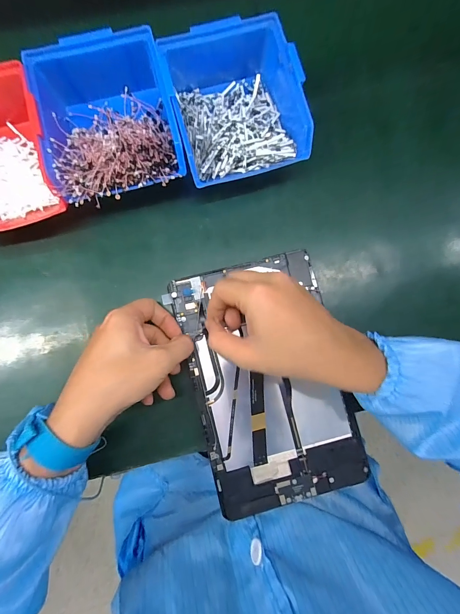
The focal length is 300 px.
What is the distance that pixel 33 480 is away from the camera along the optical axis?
20.2 cm

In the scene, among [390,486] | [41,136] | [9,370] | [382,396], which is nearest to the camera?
[382,396]

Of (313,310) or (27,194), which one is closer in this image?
(313,310)

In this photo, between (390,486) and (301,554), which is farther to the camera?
(390,486)

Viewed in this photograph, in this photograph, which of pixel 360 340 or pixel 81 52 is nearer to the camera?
pixel 360 340

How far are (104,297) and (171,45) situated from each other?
0.825 feet

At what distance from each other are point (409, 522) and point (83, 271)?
43.44 inches

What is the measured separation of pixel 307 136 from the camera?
0.949 feet

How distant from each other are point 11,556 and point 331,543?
247mm

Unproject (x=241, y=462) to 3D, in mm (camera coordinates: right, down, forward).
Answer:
(12, 154, 298)

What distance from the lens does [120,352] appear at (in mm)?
236

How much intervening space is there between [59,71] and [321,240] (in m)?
0.31

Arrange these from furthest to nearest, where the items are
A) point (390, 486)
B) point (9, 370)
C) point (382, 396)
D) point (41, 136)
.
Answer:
point (390, 486) → point (9, 370) → point (41, 136) → point (382, 396)

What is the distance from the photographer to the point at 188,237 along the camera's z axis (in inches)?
12.92

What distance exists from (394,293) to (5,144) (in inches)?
17.74

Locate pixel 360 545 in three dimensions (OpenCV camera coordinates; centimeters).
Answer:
(11.2, 20.3, 25.8)

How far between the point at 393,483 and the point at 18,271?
1.10m

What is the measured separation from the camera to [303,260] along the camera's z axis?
31.7cm

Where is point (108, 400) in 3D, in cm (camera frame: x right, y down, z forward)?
(-8.9, 6.8, 22.1)

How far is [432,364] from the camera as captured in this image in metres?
0.23

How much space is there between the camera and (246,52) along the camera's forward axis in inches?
12.39

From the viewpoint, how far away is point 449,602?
7.97 inches

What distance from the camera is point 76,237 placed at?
0.32 m
